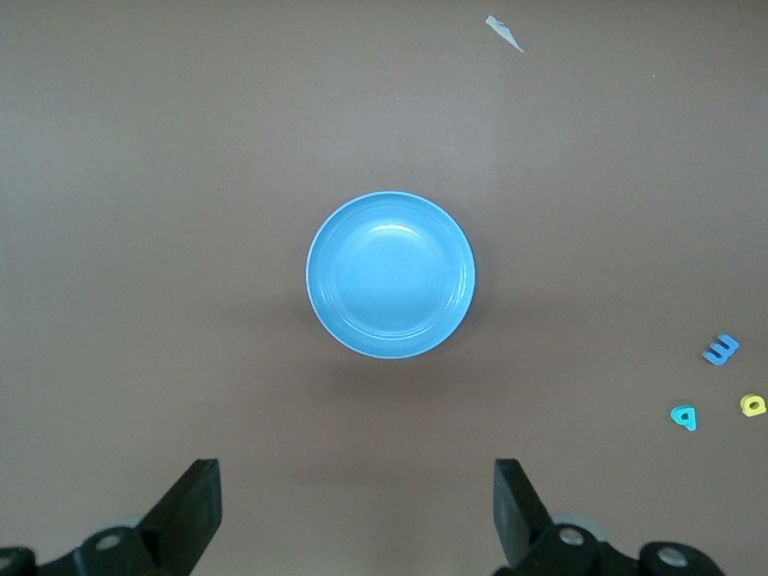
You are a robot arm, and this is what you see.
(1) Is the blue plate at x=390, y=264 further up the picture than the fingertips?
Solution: Yes.
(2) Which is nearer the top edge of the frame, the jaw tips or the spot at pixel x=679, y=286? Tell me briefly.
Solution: The spot at pixel x=679, y=286 is closer to the top edge than the jaw tips.
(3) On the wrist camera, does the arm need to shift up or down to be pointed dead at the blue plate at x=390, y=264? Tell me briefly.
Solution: Direction: up.
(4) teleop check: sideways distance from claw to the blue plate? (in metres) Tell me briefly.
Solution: Estimate: 0.013 metres right.
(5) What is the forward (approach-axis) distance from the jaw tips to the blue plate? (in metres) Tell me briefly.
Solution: Still 0.399 metres.
